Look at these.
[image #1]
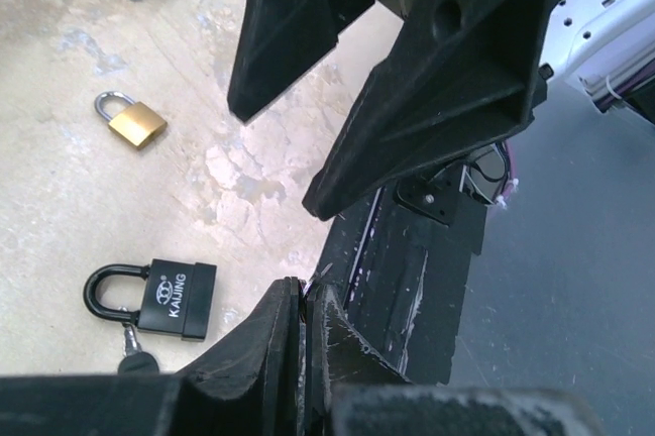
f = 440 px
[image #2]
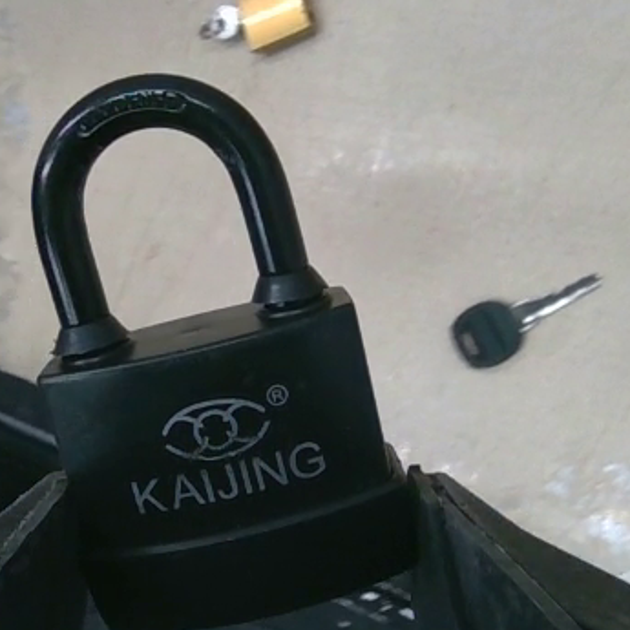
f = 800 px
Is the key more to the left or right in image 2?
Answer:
right
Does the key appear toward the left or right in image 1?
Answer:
left
